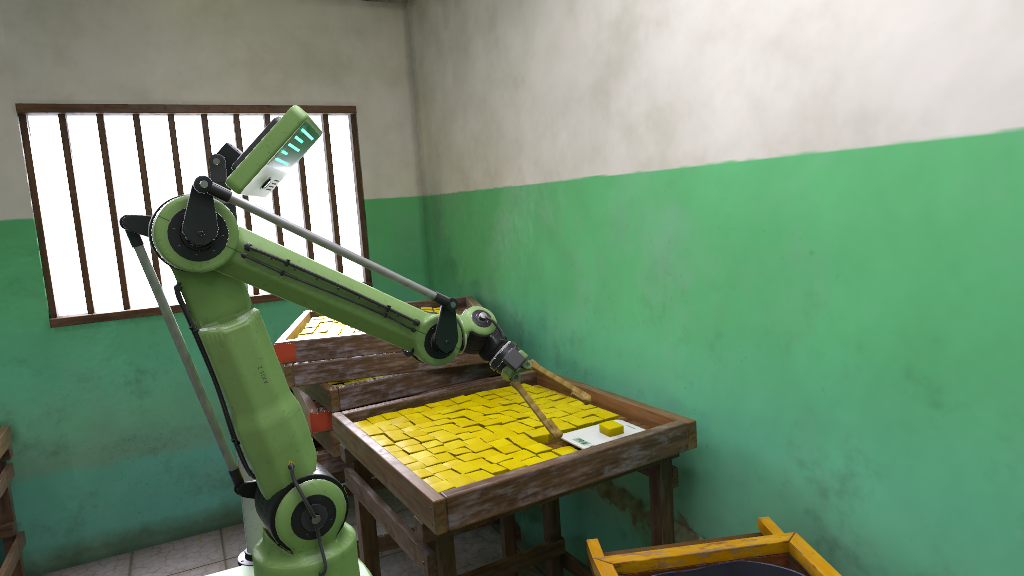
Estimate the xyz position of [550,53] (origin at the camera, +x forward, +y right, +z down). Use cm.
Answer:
(238.4, 13.9, -84.7)

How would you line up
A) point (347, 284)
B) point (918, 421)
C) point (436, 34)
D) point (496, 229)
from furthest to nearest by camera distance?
point (436, 34), point (496, 229), point (918, 421), point (347, 284)

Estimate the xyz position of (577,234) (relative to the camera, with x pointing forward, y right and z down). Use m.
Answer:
(2.364, 0.235, -0.192)

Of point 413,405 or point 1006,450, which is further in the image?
point 413,405

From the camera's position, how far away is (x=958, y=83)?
1.185 metres

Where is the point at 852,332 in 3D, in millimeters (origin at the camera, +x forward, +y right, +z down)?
(1432, 739, 97)

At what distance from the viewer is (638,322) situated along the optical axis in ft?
6.908

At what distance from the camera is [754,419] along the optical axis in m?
1.714

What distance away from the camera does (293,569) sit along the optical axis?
1.088 m

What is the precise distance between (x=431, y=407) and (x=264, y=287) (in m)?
1.186

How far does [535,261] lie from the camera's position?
2665 mm

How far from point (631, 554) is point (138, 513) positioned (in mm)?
2814

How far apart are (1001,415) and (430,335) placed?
41.07 inches

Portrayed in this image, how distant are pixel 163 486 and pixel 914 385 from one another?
10.864ft

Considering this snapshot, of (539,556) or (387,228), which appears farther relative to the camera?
(387,228)

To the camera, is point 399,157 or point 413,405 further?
point 399,157

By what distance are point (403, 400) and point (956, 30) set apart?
5.782ft

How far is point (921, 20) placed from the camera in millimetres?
1229

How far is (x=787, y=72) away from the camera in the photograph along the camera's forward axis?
1.502 m

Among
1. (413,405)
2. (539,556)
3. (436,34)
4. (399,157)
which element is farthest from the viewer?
(399,157)

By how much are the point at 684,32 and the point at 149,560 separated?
10.721 feet

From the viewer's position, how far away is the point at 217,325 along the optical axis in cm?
107.7

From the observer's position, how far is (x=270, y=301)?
3435 mm
